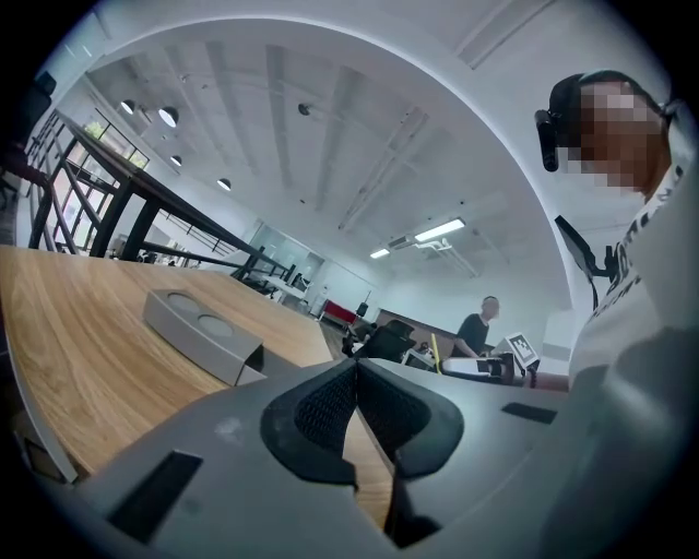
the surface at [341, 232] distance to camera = 6039 millimetres.
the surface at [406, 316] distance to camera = 4741 millimetres.
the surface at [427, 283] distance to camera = 4599 millimetres.
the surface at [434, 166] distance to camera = 2193 millimetres.
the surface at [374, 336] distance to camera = 1659 millimetres.
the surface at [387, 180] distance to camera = 2911 millimetres.
